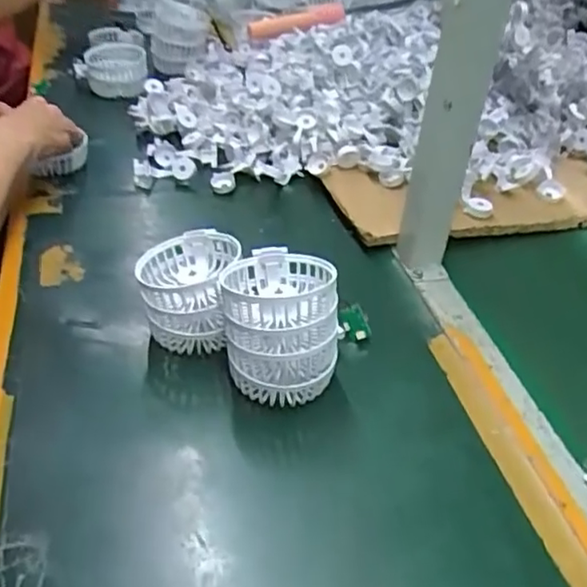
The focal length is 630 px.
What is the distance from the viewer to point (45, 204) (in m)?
0.692

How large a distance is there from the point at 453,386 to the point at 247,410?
0.175 m

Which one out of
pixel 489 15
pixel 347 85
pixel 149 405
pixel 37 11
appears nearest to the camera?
pixel 489 15

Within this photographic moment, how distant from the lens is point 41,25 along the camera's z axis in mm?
1031

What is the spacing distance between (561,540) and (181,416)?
0.295 m

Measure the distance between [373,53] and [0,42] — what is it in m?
0.680

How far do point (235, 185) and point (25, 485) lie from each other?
42.7 cm

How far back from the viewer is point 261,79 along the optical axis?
0.854 meters

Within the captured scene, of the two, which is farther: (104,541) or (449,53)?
(449,53)

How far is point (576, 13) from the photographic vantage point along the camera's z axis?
1003 millimetres

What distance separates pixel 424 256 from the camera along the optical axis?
26.34 inches

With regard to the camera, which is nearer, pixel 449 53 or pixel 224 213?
pixel 449 53

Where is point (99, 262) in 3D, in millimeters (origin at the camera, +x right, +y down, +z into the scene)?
(-196, -31, 633)

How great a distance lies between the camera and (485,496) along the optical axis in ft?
1.476

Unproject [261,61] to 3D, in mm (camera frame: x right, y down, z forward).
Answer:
(-48, -340, 922)

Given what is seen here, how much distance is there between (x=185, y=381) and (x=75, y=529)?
156 mm

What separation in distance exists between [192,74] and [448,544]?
28.69 inches

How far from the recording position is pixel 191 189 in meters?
0.753

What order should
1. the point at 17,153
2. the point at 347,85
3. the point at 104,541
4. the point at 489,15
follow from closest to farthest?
1. the point at 104,541
2. the point at 489,15
3. the point at 17,153
4. the point at 347,85

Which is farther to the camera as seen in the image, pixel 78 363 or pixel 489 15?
pixel 78 363

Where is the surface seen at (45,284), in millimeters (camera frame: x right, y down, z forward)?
(-239, -9, 606)

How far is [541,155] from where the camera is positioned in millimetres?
784

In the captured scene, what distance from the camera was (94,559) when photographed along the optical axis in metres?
0.405
